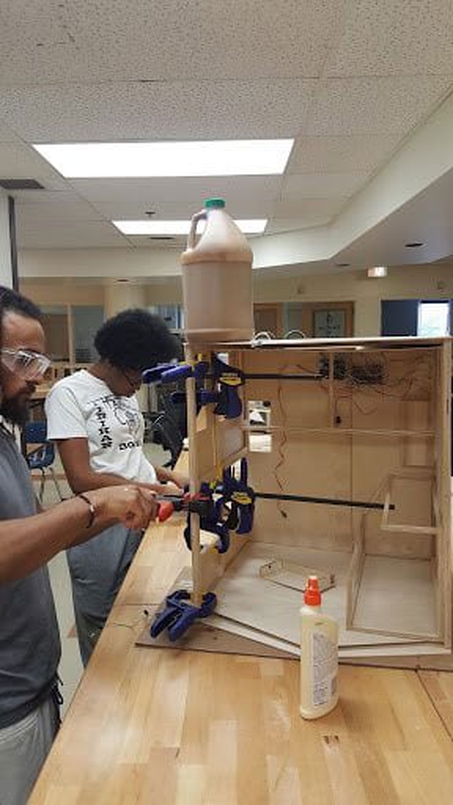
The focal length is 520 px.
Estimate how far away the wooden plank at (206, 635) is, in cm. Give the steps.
Edges: (139, 632), (298, 655)
True span ~ 38.3 cm
Apparent span = sqrt((298 - 139)**2 + (655 - 632)**2) = 161 px
Depth = focal length * true span / apparent span = 520 * 38.3 / 161 = 123.7 cm
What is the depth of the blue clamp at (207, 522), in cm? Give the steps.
Edges: (202, 484), (224, 552)
True span ~ 18.5 cm
Apparent span = sqrt((224 - 202)**2 + (552 - 484)**2) = 71 px
Depth = focal length * true span / apparent span = 520 * 18.5 / 71 = 135.5 cm
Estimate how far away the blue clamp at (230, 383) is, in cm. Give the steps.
Edges: (220, 355), (224, 416)
True span ~ 16.6 cm
Apparent span = sqrt((224 - 220)**2 + (416 - 355)**2) = 61 px
Depth = focal length * true span / apparent span = 520 * 16.6 / 61 = 141.5 cm
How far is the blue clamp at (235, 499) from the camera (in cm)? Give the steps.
Edges: (241, 458), (241, 534)
True span ~ 21.3 cm
Apparent span = 534 - 458 = 76 px
Depth = focal length * true span / apparent span = 520 * 21.3 / 76 = 145.7 cm
